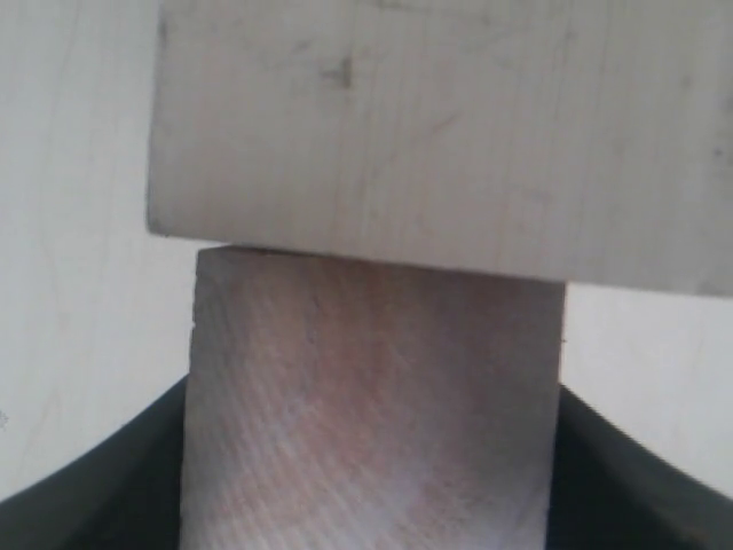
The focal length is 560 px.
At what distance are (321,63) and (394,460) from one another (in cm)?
5.5

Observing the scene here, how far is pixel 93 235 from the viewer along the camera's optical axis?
15.3cm

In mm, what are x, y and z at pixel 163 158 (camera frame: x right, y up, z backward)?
(-27, 12, -75)

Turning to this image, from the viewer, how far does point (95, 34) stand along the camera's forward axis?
0.149 m

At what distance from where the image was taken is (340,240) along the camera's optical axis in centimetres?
7.6

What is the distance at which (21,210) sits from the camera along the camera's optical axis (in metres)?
0.153

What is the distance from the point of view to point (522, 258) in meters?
0.076

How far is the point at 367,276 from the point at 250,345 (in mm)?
19

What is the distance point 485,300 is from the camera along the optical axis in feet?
0.267

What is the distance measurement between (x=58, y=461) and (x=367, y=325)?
0.408 ft

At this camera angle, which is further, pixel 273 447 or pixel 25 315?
pixel 25 315

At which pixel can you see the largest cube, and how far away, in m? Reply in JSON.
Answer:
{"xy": [435, 126], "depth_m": 0.074}

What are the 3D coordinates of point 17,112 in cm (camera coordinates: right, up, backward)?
(-9.2, 3.7, -15.1)

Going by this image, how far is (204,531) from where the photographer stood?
75mm

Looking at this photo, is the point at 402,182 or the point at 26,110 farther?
the point at 26,110

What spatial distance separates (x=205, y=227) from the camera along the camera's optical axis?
7.5 cm

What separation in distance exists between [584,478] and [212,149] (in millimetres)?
66
